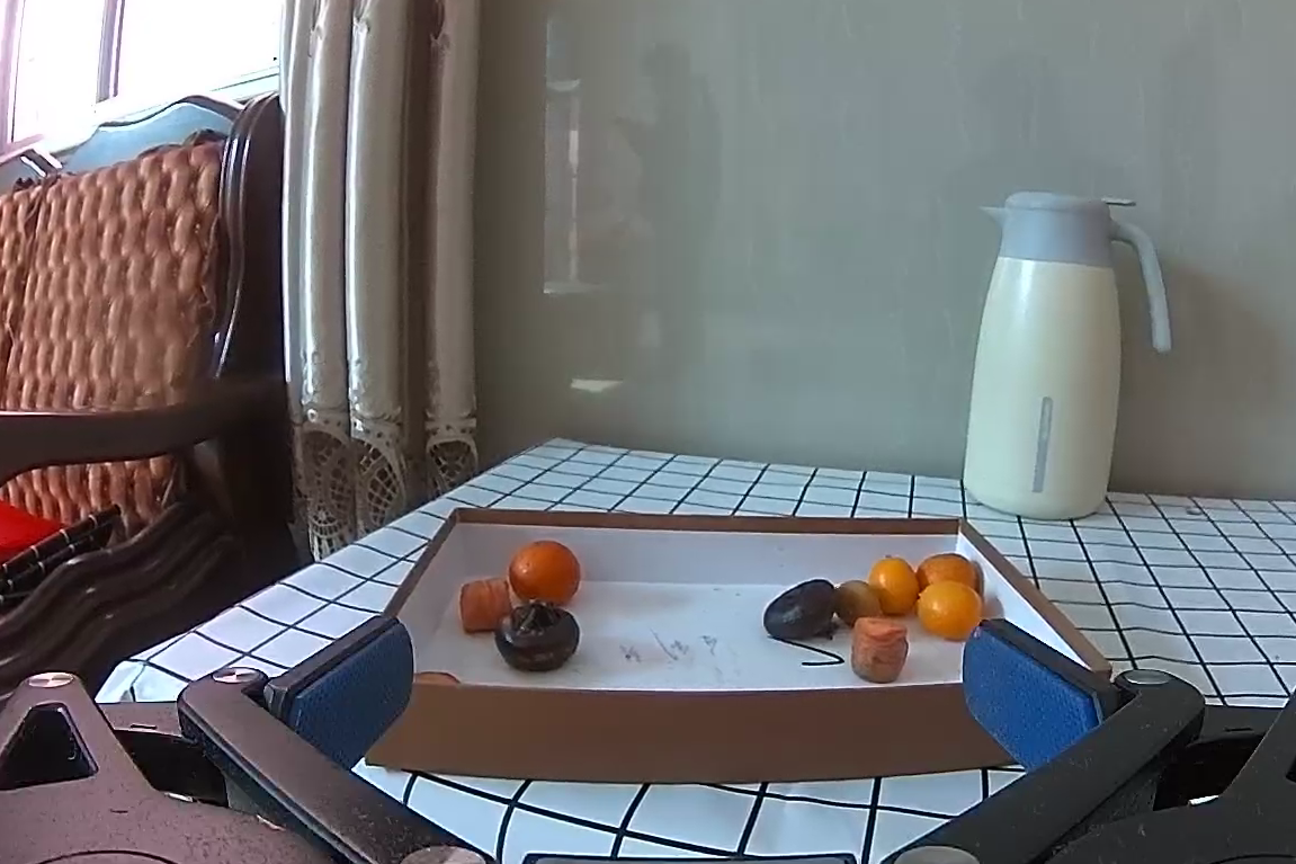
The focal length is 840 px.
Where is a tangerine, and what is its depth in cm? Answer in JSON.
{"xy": [544, 571], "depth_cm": 48.6}
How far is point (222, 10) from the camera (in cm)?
112.1
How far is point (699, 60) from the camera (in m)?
0.825
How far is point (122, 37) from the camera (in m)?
1.204
